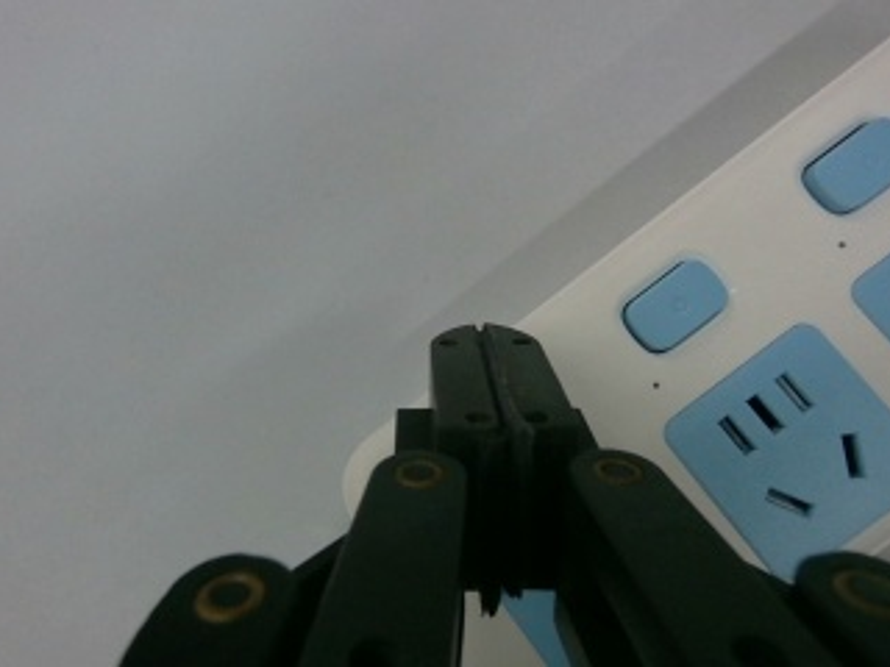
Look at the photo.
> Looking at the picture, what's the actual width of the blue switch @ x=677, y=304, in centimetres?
1.1
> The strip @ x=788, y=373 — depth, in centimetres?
10.9
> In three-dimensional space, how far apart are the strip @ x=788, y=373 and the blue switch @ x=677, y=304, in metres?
0.023
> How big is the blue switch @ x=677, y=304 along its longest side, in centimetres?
1.9
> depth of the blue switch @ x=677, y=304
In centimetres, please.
11.2
